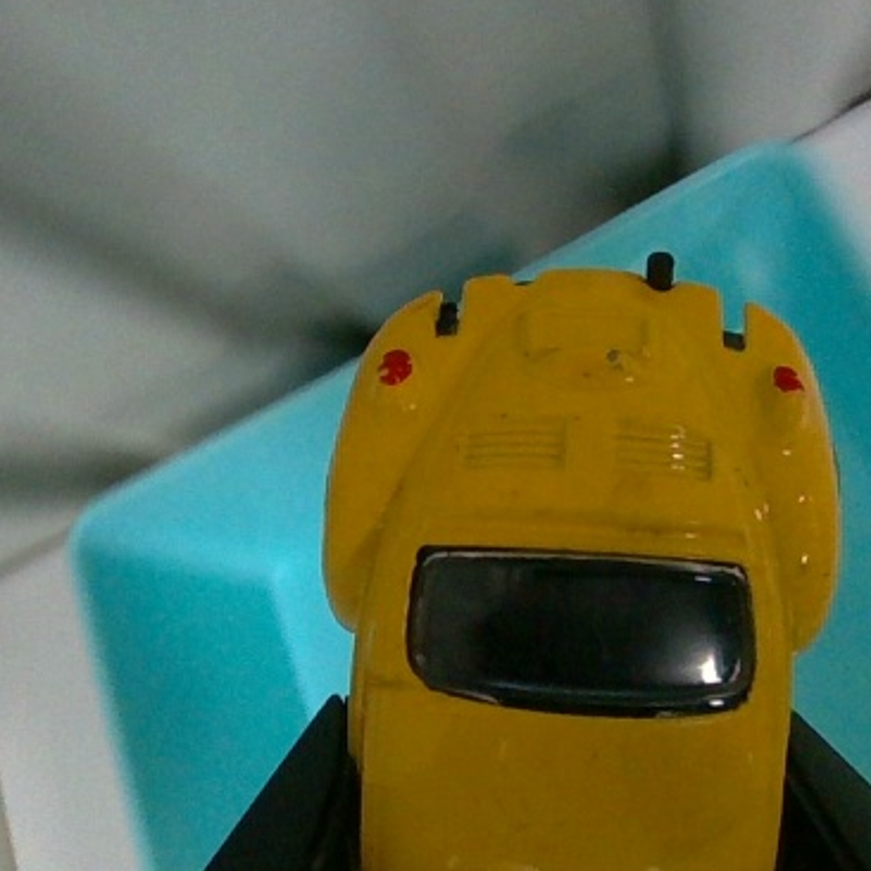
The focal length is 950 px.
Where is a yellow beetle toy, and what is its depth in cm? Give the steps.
Position in the image: (574, 636)
Edge pixels: (355, 656), (796, 656)
Span in the image = 796 − 355 = 441 px
True span ≈ 3.6 cm
Depth = focal length × true span ÷ span in the image = 950 × 3.6 ÷ 441 = 7.8 cm
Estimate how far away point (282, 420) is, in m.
0.259
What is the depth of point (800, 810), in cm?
7.5
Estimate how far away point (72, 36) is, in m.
0.169
